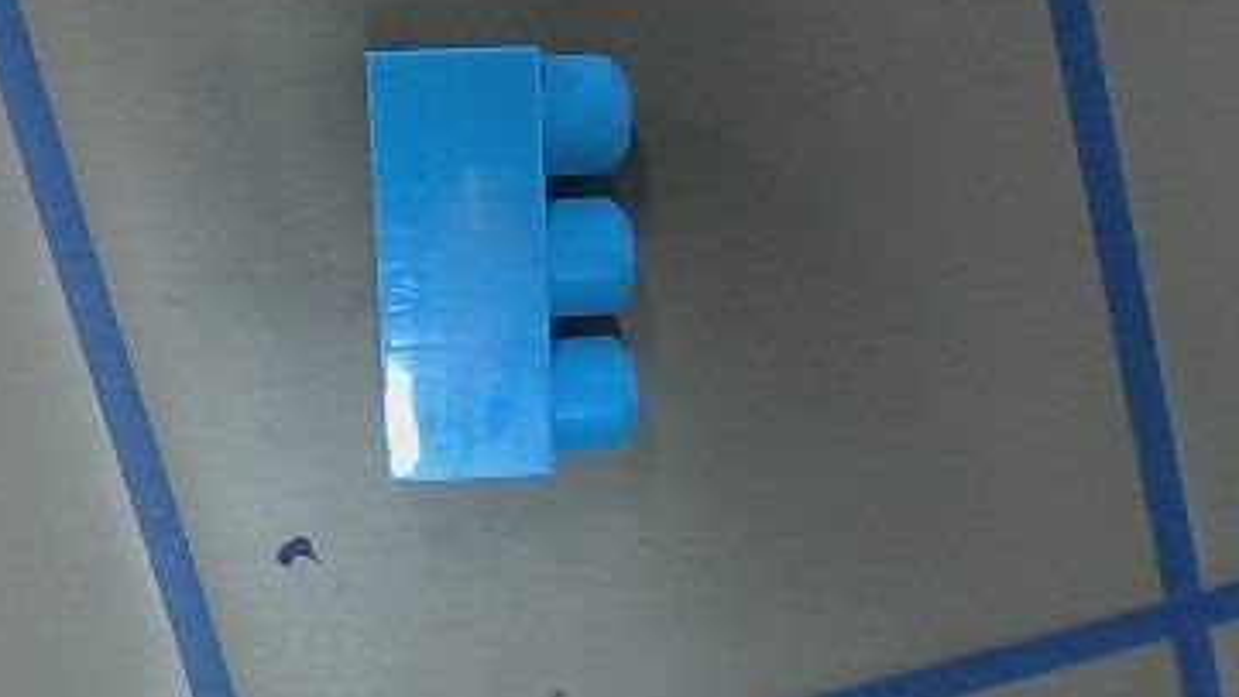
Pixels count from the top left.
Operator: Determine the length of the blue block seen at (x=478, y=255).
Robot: ~9.2 cm
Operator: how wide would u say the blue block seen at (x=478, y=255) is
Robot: ~5.7 cm
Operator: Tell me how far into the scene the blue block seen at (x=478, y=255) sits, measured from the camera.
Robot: ~34.2 cm
